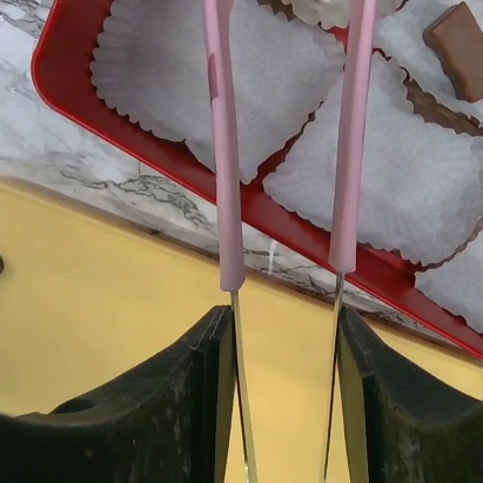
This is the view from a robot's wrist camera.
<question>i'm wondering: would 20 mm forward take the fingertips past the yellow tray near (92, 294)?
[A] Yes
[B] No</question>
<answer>B</answer>
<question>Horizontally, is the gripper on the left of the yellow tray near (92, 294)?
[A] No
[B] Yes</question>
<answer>A</answer>
